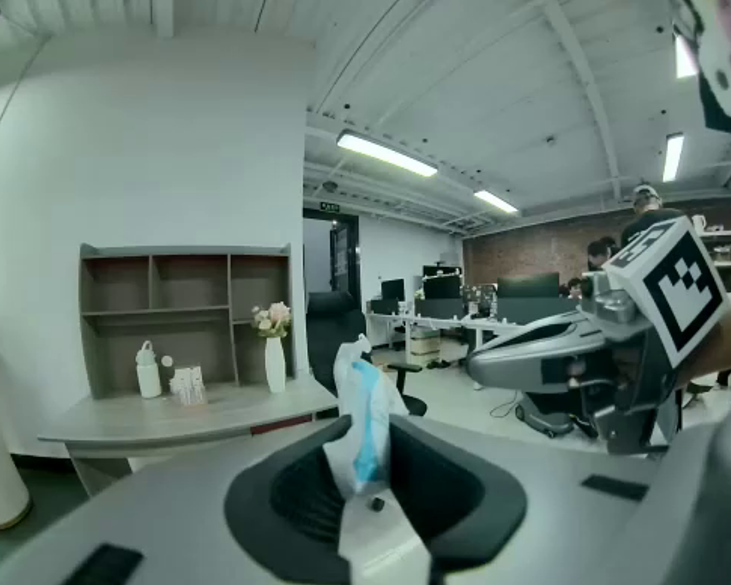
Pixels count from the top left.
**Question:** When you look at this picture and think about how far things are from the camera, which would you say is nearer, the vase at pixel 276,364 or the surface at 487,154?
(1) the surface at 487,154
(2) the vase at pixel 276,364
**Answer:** 2

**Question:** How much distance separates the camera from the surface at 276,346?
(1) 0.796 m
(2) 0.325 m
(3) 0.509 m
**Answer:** 1

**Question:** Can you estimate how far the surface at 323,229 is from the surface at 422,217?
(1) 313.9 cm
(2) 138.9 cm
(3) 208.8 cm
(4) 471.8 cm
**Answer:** 3

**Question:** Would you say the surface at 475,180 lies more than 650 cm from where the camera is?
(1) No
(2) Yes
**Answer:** 1

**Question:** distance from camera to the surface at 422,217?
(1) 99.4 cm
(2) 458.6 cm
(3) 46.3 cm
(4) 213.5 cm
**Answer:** 2

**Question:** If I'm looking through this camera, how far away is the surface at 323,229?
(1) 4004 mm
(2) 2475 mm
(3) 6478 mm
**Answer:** 1

